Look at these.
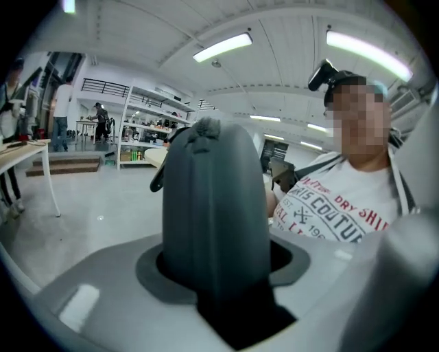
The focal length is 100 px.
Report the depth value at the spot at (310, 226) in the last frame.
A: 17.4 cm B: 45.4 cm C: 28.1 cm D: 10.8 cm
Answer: A
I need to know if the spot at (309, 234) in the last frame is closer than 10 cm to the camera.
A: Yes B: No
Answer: B
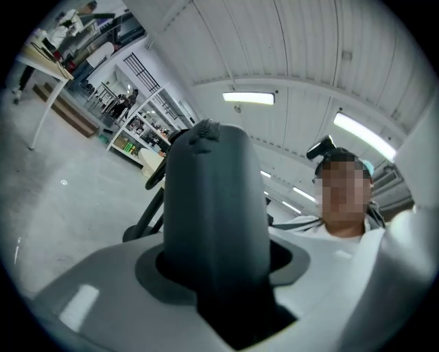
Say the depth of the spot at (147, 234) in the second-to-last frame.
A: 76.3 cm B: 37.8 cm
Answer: A
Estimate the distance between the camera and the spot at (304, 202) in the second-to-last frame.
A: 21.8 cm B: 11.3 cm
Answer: A
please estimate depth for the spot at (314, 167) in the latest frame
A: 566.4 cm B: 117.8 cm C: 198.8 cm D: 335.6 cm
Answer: C
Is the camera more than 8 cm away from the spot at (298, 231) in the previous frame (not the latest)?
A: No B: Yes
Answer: B
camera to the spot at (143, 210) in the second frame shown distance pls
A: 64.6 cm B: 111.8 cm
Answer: B
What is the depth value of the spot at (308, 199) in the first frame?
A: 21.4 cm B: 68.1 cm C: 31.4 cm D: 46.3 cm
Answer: A
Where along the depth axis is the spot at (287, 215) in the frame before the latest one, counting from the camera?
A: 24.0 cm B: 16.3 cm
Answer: A
